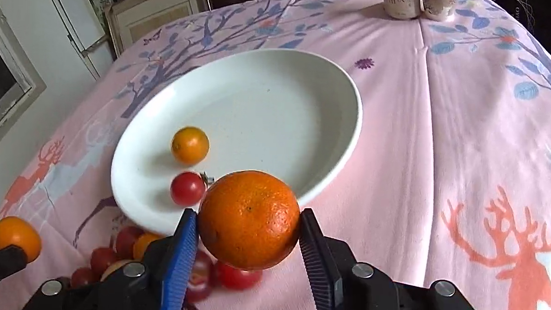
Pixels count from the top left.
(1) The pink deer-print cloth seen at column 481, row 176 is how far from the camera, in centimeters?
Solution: 17.0 cm.
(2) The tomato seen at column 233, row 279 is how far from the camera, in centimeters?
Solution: 16.8 cm.
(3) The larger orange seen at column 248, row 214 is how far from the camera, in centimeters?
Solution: 10.8 cm.
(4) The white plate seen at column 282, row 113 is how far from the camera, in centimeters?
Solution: 29.7 cm.
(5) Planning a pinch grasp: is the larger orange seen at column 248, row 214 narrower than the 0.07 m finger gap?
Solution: Yes.
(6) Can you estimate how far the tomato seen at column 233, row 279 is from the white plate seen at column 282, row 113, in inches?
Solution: 7.1 in.
